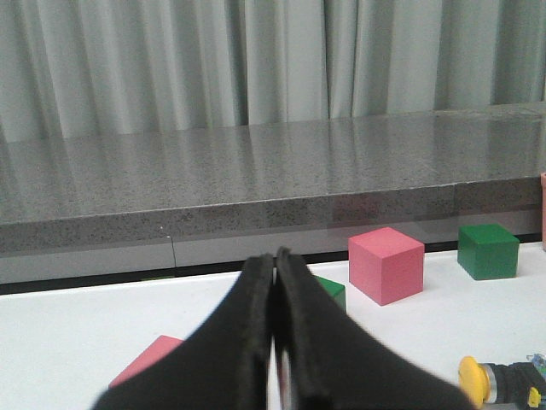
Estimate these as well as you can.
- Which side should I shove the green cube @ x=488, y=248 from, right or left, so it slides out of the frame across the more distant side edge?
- Right
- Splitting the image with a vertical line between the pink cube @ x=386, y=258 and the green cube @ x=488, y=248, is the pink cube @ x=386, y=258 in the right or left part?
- Left
